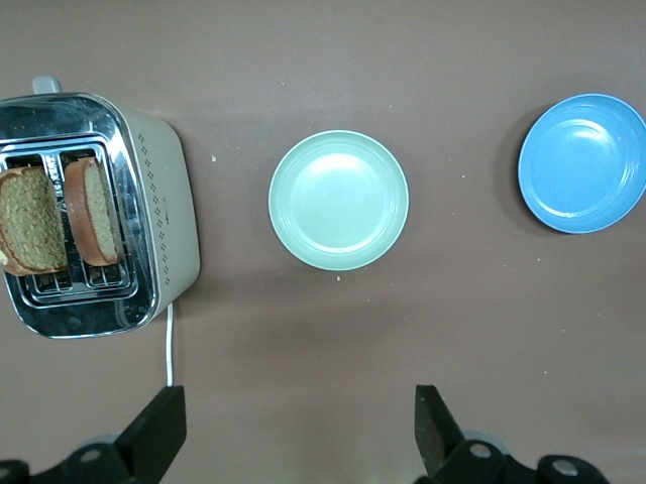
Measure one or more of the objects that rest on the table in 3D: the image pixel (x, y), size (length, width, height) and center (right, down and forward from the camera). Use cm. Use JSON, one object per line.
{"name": "mint green plate", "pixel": [338, 200], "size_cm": [19.4, 19.3, 2.0], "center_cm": [2.3, -5.8, 56.8]}

